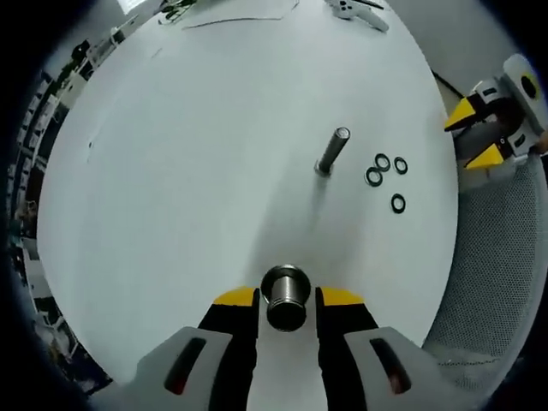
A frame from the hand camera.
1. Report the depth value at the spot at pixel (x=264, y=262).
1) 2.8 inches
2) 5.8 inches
2
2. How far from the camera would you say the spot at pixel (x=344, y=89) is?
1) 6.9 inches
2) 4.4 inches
1
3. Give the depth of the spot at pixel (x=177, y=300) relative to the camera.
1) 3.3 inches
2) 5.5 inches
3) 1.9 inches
2
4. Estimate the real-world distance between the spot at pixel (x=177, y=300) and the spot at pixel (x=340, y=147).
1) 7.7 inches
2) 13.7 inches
1
